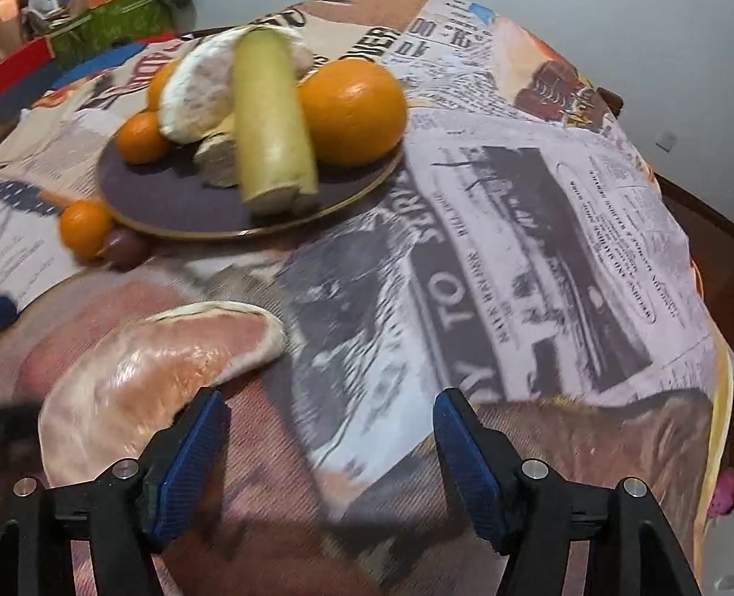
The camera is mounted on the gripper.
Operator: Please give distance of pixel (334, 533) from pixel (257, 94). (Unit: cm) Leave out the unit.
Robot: 18.0
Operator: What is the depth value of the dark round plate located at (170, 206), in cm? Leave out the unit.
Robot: 17.6
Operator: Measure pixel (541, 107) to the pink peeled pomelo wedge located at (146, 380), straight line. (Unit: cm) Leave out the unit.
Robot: 39.4
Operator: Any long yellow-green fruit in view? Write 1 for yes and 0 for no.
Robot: 1
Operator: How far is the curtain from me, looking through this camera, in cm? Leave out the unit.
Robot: Not found.
